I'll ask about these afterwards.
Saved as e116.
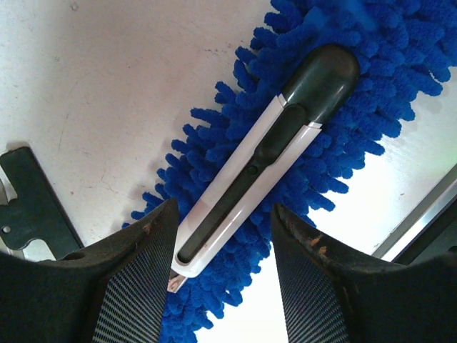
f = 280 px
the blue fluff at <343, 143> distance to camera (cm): 13.8
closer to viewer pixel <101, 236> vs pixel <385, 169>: pixel <385, 169>
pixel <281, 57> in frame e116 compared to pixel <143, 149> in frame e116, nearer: pixel <281, 57> in frame e116
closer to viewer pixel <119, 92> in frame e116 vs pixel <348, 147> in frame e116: pixel <348, 147> in frame e116
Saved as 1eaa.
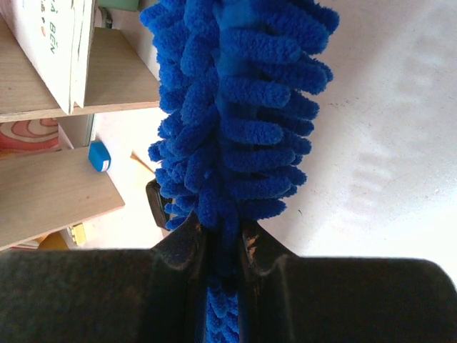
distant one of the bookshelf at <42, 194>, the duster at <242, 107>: bookshelf
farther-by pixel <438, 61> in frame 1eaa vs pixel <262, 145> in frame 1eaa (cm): 7.3
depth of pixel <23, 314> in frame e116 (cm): 4.2
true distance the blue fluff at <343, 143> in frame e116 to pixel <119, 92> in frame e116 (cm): 14.2
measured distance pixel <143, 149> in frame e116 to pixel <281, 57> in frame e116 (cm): 10.9
